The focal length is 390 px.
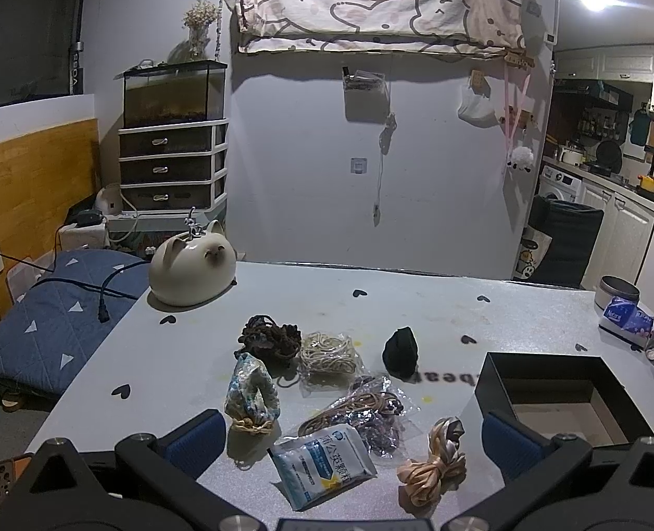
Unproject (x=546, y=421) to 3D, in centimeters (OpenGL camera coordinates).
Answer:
(29.3, -20.0, -42.7)

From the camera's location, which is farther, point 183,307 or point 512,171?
point 512,171

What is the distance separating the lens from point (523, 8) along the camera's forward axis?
3.359 feet

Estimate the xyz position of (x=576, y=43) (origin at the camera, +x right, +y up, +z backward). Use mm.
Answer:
(1919, 1892, -2275)

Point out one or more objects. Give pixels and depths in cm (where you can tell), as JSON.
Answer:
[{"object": "beige string coil", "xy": [327, 354]}, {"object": "dark brown scrunchie", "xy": [269, 336], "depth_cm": 50.1}, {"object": "cream cat-shaped ceramic", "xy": [193, 271], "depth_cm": 64.0}, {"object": "patterned scrunchie", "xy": [251, 396], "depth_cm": 39.0}, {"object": "blue-white packet", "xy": [322, 465], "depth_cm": 34.9}, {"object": "empty black box", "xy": [553, 375], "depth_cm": 46.9}]

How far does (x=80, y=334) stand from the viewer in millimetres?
750

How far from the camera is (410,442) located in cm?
40.7

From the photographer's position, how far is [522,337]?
618mm

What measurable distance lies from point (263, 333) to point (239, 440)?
14.8 centimetres

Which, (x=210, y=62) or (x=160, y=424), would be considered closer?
(x=160, y=424)

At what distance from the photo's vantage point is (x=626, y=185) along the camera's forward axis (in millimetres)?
2229

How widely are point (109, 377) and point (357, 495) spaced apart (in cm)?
37.7

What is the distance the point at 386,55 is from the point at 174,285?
1018 mm

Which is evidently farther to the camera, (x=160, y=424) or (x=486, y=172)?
(x=486, y=172)

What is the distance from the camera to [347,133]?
4.246ft

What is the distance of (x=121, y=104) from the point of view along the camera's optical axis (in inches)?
49.17

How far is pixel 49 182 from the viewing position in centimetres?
103.2

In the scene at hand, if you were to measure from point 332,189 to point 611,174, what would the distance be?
8.195ft
